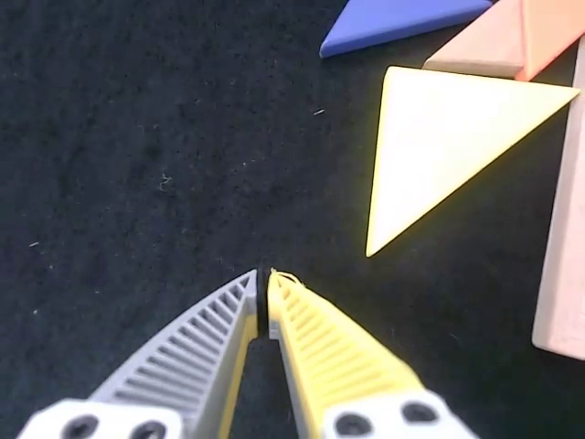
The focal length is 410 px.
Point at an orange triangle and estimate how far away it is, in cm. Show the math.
Position in the image: (552, 32)
Edges: (524, 40), (576, 40)
Size in pixels = 576 - 524 = 52 px
Real size ~ 1.9 cm
Distance = focal length * real size / size in pixels = 410 * 1.9 / 52 = 15.0 cm
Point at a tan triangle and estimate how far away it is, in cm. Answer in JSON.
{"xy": [476, 58], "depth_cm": 14.7}
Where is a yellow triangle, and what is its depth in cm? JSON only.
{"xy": [439, 145], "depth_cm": 13.8}
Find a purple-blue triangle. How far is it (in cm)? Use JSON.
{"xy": [401, 16], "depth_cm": 15.0}
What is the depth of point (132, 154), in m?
0.149
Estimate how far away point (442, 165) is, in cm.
13.7
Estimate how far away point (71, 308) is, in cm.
14.0
